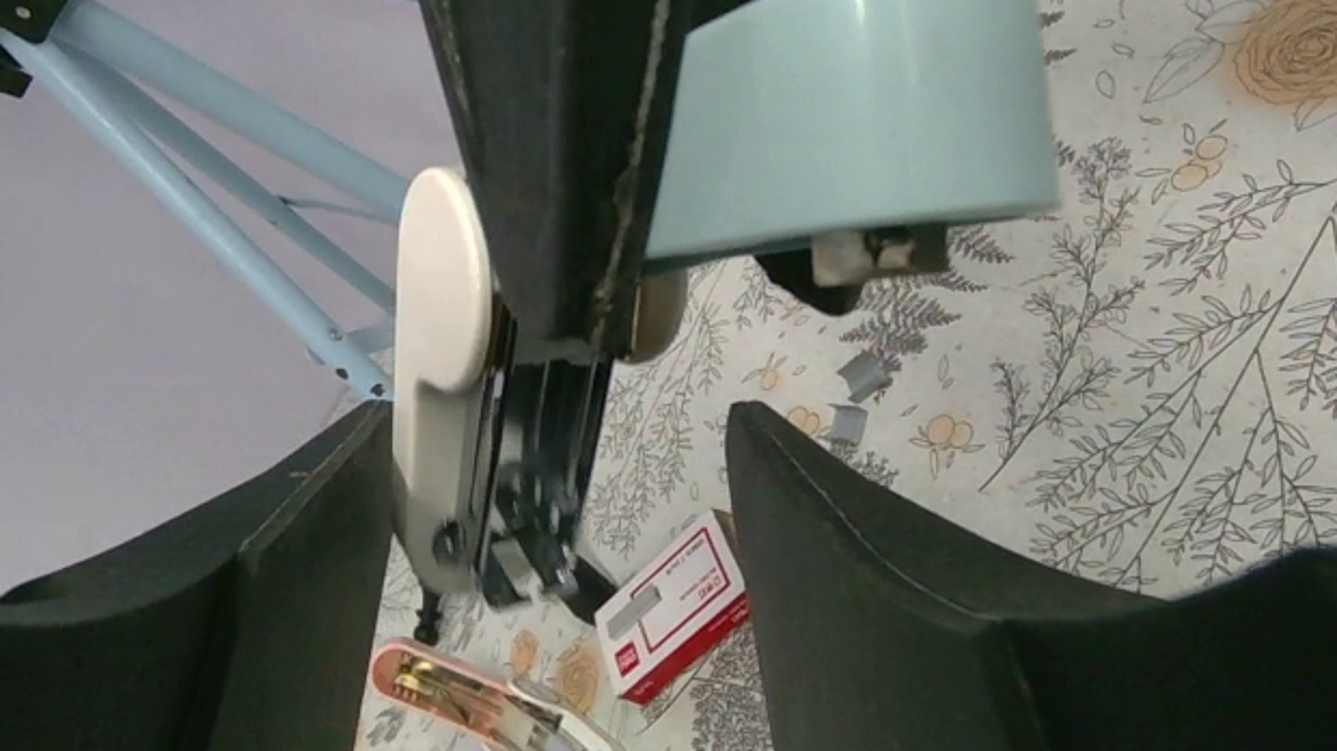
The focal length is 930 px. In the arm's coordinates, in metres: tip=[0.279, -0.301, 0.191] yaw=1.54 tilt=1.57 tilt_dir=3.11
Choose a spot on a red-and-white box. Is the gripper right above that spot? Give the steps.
Red-and-white box: pixel (676, 607)
Going straight down, the gripper lands at: (1068, 664)
Error right in the picture ~ -0.121 m
Error up in the picture ~ 0.046 m
Picture right, in the arm's axes = (cos(yaw), sin(yaw)) = (cos(1.54), sin(1.54)) = (0.031, 1.000)
Picture up, in the arm's axes = (-sin(yaw), cos(yaw)) = (-1.000, 0.031)
Move = error right * picture right + error up * picture up = -0.121 * (0.031, 1.000) + 0.046 * (-1.000, 0.031) = (-0.050, -0.120) m
New position = tip + move = (0.279, -0.301) + (-0.050, -0.120) = (0.229, -0.421) m
Length of the move = sqrt((-0.050)**2 + (-0.120)**2) = 0.130 m
Lined up (within 0.02 m)? 0.130 >= 0.02, so no
